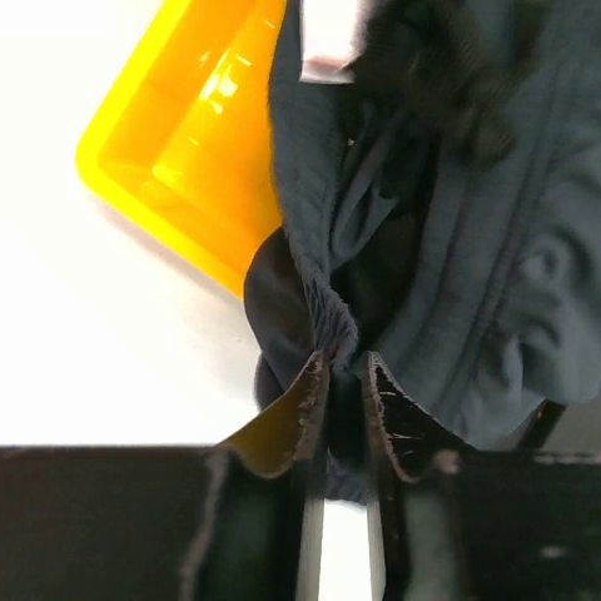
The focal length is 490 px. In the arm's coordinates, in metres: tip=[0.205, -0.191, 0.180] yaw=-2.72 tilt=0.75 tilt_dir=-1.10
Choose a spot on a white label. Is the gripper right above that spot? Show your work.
White label: at (332, 31)
Going straight down, the gripper lands at: (344, 362)
Offset right in the image ≈ -0.008 m
Offset up in the image ≈ 0.121 m
Image right, in the arm's axes = (cos(yaw), sin(yaw)) = (cos(-2.72), sin(-2.72)) = (-0.912, -0.409)
Image up, in the arm's axes = (-sin(yaw), cos(yaw)) = (0.409, -0.912)
Move = offset right × image right + offset up × image up = -0.008 × (-0.912, -0.409) + 0.121 × (0.409, -0.912) = (0.057, -0.107) m
Target = tip + move = (0.205, -0.191) + (0.057, -0.107) = (0.262, -0.298) m
Distance to move = √(0.057² + (-0.107)²) = 0.121 m
Lined up (within 0.02 m)? 0.121 ≥ 0.02, so no
